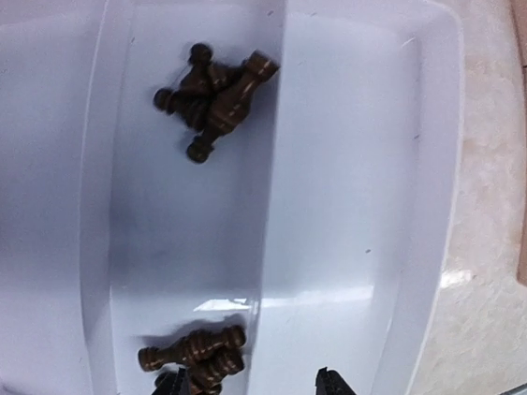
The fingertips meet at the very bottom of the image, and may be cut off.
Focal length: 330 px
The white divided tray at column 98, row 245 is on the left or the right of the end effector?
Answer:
Left for the white divided tray at column 98, row 245.
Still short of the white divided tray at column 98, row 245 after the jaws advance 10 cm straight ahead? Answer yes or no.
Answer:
No
